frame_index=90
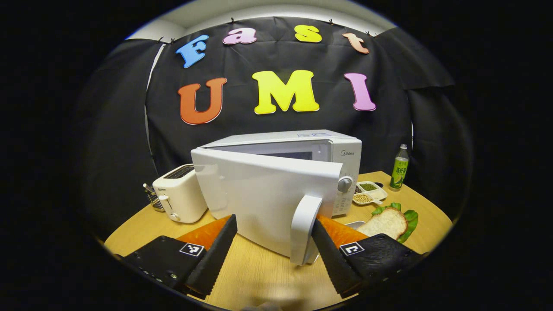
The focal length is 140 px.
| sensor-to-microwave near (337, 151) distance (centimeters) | 26.3 |
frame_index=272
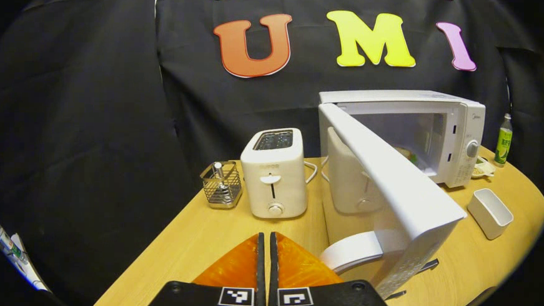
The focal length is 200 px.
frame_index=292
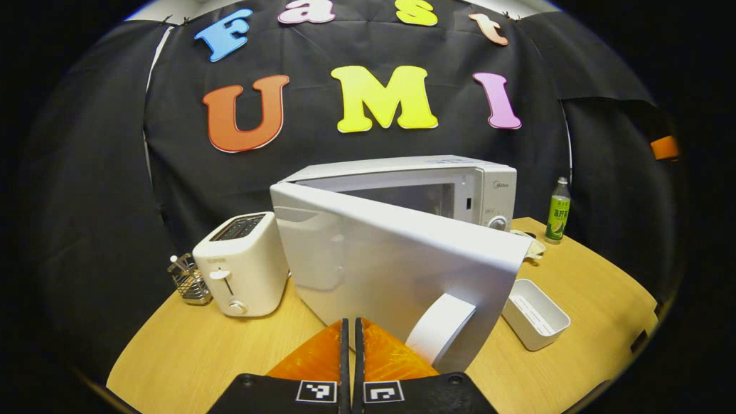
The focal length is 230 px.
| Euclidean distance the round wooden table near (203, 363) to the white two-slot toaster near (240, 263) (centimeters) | 20.2 |
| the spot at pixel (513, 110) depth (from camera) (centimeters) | 69.2 |
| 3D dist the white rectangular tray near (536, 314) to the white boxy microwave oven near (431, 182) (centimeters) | 31.3 |
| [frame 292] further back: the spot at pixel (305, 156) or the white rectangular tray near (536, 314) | spot at pixel (305, 156) |
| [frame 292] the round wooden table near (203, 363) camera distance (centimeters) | 18.9 |
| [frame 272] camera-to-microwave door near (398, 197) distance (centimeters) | 8.2 |
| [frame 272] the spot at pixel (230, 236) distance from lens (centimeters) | 35.0 |
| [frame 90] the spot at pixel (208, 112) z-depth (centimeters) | 60.5 |
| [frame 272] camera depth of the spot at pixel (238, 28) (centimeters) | 60.0 |
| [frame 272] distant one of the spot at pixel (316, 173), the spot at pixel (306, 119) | spot at pixel (306, 119) |
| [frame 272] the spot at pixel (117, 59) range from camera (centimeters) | 45.8 |
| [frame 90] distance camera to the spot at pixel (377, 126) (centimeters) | 63.2 |
